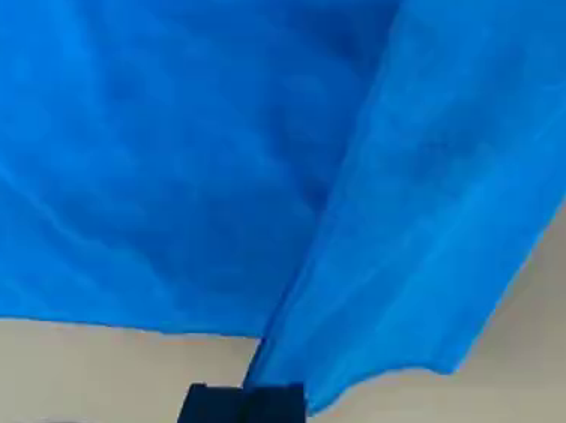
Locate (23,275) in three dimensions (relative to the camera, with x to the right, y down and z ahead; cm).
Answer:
(-19.1, 4.7, 42.6)

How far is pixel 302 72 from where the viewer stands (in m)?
0.334

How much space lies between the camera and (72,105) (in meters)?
0.360

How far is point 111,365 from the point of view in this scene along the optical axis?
0.461 m

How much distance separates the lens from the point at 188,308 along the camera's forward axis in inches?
16.57

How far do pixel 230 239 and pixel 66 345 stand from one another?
0.176 metres

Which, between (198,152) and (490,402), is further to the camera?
(490,402)

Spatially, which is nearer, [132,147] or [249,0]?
[249,0]

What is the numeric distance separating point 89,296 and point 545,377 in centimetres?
33.9

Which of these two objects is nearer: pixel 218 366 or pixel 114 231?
pixel 114 231

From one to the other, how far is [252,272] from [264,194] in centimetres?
6.1

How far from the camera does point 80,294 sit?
0.427 metres

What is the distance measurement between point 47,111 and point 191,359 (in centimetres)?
21.0

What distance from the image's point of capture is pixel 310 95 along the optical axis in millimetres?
339

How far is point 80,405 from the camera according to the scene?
48.7 centimetres

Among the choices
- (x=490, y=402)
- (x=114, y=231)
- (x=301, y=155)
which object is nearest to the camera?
(x=301, y=155)

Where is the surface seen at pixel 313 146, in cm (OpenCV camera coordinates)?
(1.8, -3.9, 35.3)

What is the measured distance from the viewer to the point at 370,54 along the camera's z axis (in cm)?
32.4

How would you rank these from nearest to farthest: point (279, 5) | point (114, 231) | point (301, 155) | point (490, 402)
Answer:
point (279, 5)
point (301, 155)
point (114, 231)
point (490, 402)

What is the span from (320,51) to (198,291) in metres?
0.188

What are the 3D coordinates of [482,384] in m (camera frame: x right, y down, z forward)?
(0.148, 0.129, 0.426)

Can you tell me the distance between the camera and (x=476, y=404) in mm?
434

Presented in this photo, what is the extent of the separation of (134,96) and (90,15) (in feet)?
0.165
